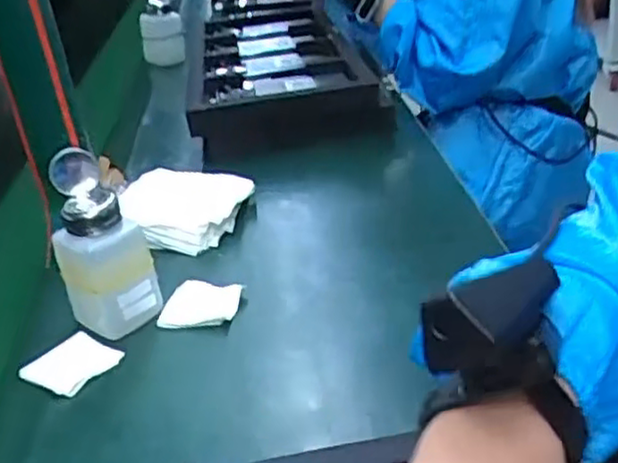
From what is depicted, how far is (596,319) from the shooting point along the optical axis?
0.303 meters

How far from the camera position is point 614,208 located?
0.355 metres

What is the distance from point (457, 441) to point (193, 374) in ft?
0.823

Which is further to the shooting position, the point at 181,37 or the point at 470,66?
the point at 181,37

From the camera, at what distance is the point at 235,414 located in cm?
44.9

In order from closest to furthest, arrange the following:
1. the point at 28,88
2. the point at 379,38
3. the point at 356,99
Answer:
the point at 28,88, the point at 356,99, the point at 379,38

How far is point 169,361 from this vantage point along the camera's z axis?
492mm

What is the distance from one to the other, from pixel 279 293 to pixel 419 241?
18.9cm

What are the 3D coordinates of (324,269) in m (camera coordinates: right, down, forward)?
(0.013, 0.031, 0.583)

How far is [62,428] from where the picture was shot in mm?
448

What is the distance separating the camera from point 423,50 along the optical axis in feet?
2.870

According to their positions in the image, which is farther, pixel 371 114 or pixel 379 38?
pixel 379 38

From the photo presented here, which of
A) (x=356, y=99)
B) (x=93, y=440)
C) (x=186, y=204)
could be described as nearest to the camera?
(x=93, y=440)

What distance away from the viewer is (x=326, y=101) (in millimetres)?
805

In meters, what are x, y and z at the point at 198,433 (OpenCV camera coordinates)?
(-0.067, 0.123, 0.434)

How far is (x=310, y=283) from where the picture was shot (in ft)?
1.849

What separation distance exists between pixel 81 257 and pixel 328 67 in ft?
1.584

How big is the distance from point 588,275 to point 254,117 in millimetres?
547

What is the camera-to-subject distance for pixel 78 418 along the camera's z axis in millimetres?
455

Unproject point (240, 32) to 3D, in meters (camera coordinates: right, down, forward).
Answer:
(-0.102, -0.296, 1.060)

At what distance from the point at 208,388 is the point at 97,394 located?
0.074m

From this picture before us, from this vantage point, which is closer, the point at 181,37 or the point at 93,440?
the point at 93,440

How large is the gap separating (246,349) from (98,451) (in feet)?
0.387
